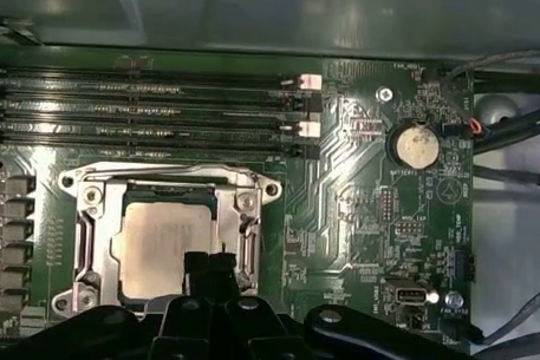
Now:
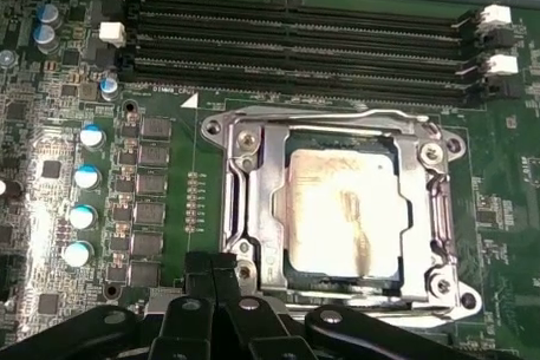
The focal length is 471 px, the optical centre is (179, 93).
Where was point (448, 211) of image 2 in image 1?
[256, 248]
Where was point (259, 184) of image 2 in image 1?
[101, 230]
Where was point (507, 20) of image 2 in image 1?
[318, 87]
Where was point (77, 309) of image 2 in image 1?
out of view
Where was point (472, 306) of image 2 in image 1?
hidden
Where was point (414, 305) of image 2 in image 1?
hidden
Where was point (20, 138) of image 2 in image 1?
out of view
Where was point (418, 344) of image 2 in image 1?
on the gripper
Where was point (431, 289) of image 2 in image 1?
hidden
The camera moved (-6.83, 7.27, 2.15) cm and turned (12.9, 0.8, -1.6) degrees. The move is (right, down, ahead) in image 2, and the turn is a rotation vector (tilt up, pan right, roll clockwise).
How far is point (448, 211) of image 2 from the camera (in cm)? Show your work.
Same point in image 1: (256, 248)
Lens distortion: small
Without the rotation = (256, 248) rotated by (-12.9, -0.8, 1.6) degrees = (251, 379)
Parallax in x = 251 - 448 = -197 px
Pixels from centre = 251 - 179 = 72 px
Depth = (focal length · move right - pixels from centre · move ahead) / parallax = (471 · (-6.83) - 72 · 2.15) / (-197) = (-3216.93 - 154.8) / (-197) = -3371.73 / (-197) = 17.1 cm
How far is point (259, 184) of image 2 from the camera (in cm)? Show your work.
Same point in image 1: (101, 230)
Lens distortion: small
Without the rotation = (101, 230) rotated by (-12.9, -0.8, 1.6) degrees = (80, 353)
Parallax in x = 80 - 259 = -179 px
Pixels from centre = 80 - 179 = -99 px
Depth = (focal length · move right - pixels from centre · move ahead) / parallax = (471 · (-6.83) - (-99) · 2.15) / (-179) = (-3216.93 - (-212.85)) / (-179) = -3004.08 / (-179) = 16.8 cm
